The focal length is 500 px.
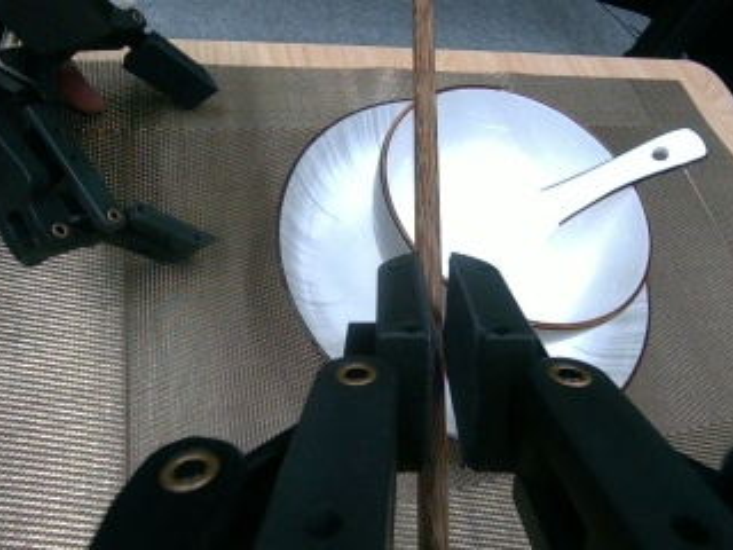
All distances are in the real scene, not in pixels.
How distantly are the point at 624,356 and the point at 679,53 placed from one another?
4.059ft

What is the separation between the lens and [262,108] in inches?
11.27

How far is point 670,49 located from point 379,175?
1262 mm

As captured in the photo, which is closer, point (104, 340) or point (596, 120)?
point (104, 340)

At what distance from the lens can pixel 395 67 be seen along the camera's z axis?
1.063 feet

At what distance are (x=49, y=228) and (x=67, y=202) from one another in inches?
0.75

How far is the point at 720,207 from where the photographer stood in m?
0.33

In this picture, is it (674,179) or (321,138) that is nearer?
(321,138)

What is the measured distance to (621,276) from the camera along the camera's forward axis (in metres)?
0.19

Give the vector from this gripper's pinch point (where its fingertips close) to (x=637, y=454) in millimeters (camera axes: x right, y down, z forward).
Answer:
(18, 14, -57)

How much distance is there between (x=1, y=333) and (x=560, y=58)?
1.260 ft

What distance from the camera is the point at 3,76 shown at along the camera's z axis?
16.5cm

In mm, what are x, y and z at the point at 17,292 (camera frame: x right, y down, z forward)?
(-146, 7, 212)

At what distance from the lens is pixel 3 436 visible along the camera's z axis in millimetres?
186

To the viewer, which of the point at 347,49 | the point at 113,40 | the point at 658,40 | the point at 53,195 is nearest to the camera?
the point at 53,195

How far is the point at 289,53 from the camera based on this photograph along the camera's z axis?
1.027 ft

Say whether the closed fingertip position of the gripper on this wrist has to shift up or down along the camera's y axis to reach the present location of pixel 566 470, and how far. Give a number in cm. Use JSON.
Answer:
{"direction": "down", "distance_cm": 1.7}

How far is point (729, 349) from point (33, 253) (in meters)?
0.34

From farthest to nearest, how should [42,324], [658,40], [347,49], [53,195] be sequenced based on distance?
[658,40], [347,49], [42,324], [53,195]

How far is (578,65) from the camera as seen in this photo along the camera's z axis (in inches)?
14.56

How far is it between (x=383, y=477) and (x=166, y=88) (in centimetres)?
25.8

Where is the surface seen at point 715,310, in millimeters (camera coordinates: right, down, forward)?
(205, 21, 283)

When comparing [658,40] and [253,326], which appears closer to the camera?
[253,326]

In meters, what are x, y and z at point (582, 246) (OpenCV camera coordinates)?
(0.094, -0.012, 0.213)

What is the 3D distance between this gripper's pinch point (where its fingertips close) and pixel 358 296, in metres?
0.12

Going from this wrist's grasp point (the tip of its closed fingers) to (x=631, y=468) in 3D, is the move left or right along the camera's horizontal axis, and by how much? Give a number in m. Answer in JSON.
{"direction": "right", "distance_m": 0.016}

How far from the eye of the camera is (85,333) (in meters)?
0.21
